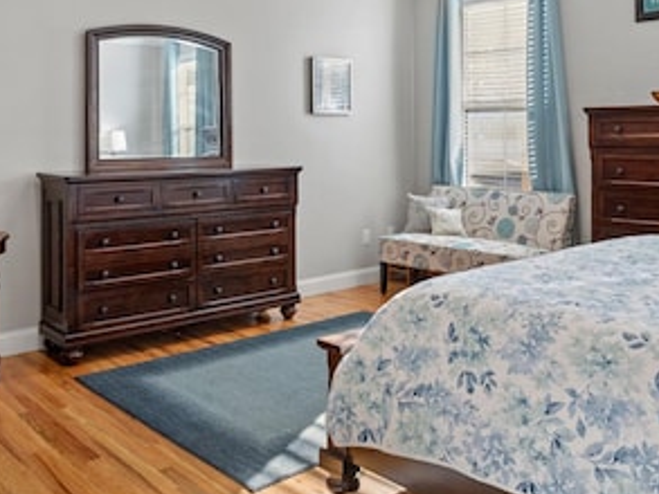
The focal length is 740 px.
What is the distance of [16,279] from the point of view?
423cm

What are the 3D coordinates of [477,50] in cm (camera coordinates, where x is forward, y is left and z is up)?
(584, -119, 159)

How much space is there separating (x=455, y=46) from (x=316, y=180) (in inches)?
62.3

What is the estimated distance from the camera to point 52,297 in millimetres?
4216

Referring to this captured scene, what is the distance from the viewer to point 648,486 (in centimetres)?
179

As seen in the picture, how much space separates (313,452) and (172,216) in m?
1.92

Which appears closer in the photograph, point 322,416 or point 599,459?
point 599,459

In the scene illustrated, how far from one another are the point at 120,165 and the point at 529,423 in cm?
323

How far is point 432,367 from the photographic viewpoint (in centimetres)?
224

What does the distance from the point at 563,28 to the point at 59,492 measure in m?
4.37

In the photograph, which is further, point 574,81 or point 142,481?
point 574,81

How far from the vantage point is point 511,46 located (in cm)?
562

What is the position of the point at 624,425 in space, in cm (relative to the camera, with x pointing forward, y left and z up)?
(183, -69, -41)

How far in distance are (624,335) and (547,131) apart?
3654 mm

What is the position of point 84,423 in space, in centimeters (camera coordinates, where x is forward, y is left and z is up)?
(329, 107, -75)

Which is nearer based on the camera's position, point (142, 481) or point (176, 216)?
point (142, 481)

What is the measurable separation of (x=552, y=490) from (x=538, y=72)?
3940 millimetres

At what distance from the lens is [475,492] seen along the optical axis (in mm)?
2175

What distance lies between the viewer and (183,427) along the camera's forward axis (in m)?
3.24

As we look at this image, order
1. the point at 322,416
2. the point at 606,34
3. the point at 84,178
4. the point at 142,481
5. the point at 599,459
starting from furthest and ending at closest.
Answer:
1. the point at 606,34
2. the point at 84,178
3. the point at 322,416
4. the point at 142,481
5. the point at 599,459

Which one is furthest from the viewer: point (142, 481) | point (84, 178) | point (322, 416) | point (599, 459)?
point (84, 178)

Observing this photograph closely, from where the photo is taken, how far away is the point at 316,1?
5486 mm

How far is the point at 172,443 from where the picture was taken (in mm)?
3097
